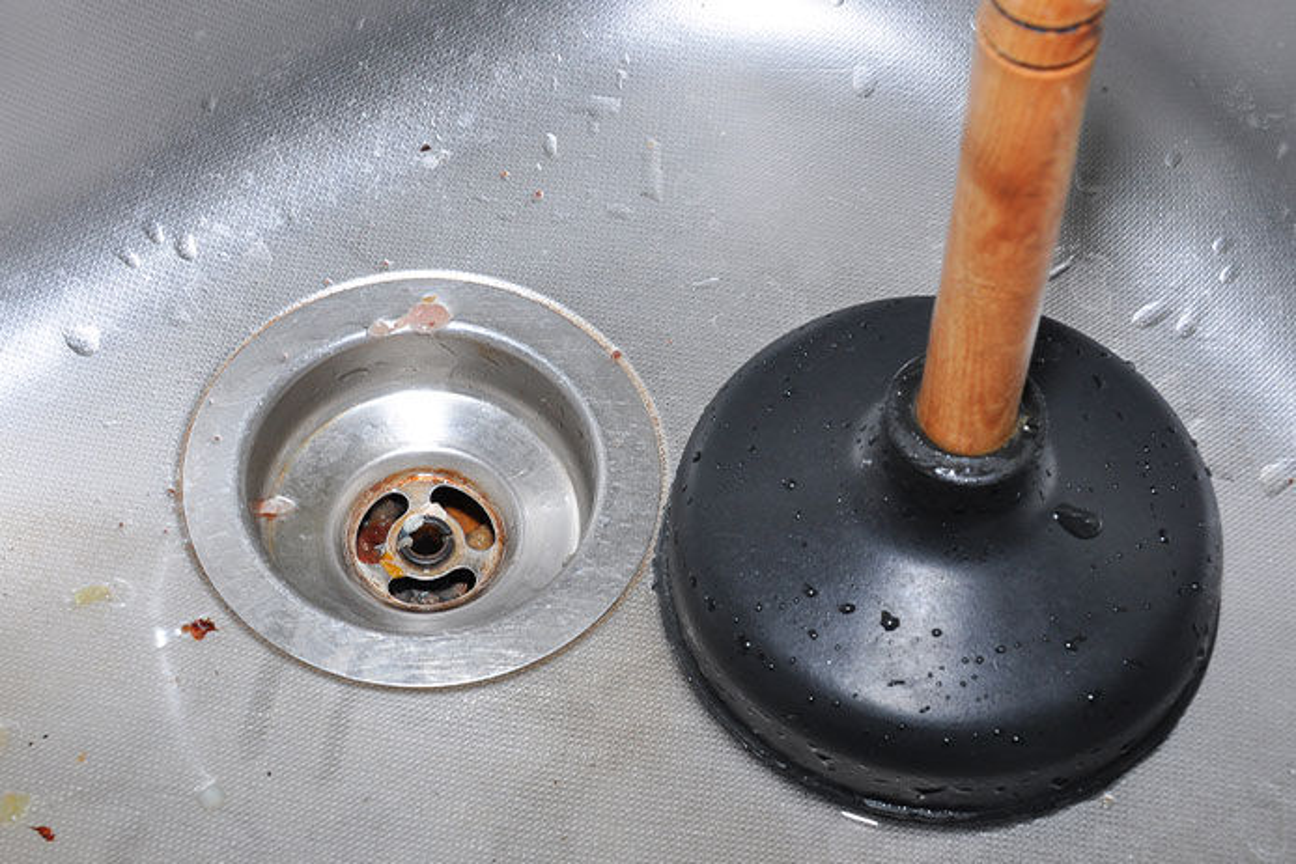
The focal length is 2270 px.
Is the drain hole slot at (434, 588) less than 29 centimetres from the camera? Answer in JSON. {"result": false}
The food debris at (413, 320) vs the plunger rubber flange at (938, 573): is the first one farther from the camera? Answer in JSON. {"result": true}
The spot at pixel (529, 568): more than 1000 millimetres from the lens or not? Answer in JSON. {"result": false}
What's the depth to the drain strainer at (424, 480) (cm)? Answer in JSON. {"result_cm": 58.2}
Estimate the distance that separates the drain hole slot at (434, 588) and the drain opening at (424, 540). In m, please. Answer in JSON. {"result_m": 0.014}
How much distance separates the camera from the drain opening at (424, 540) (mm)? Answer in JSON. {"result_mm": 579}
